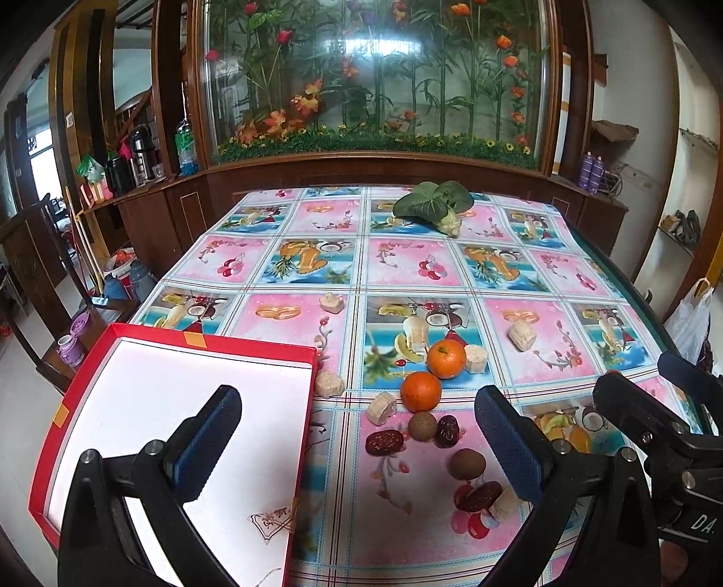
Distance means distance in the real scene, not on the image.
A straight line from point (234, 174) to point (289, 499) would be 142.3 cm long.
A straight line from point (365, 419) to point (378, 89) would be 135.3 cm long.
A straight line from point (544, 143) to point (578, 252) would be 108.3 cm long.
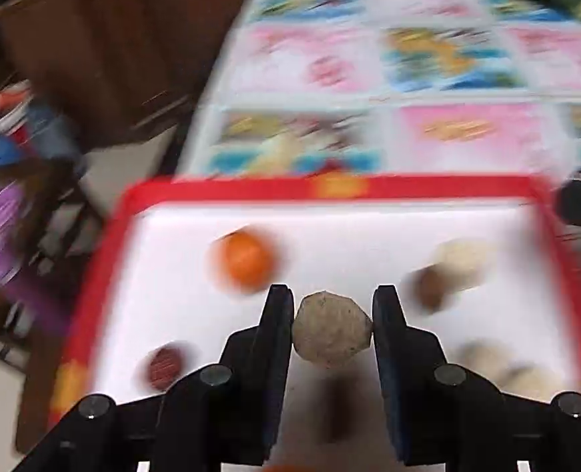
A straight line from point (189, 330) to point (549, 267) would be 20.8 cm long.
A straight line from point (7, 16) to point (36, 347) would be 124.1 cm long.
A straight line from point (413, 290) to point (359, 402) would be 6.8 cm long.
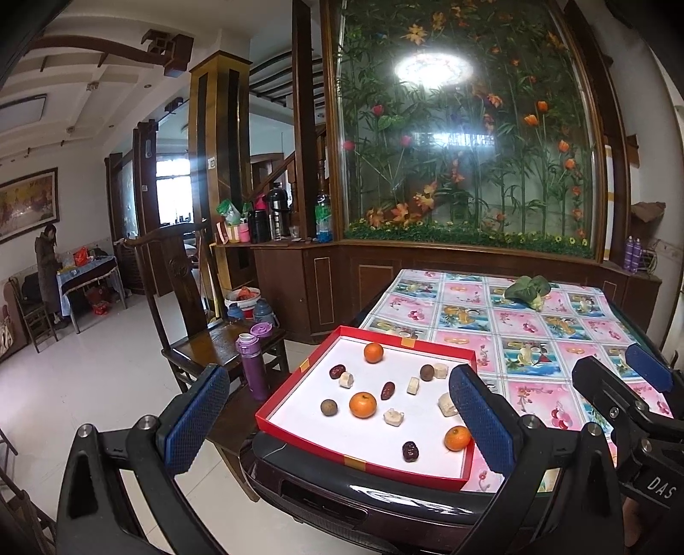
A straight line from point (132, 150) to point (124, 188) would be 71.8 cm long.
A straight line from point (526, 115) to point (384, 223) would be 120.7 cm long.
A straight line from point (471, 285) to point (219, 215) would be 191.2 cm long.
